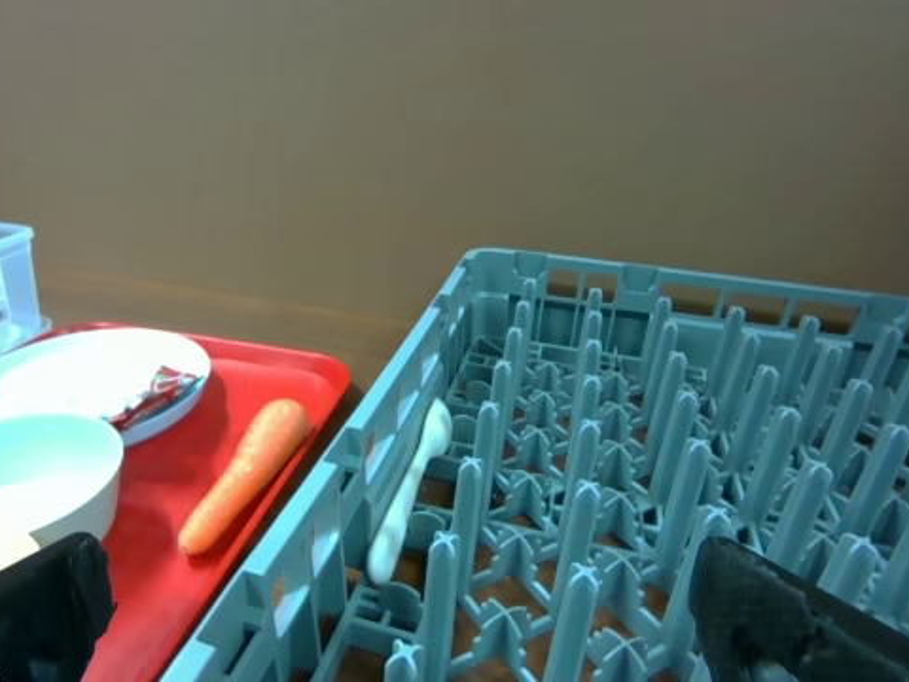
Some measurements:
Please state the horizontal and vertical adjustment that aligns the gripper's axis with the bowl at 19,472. 235 mm left; 160 mm down.
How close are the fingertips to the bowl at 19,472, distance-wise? 369 mm.
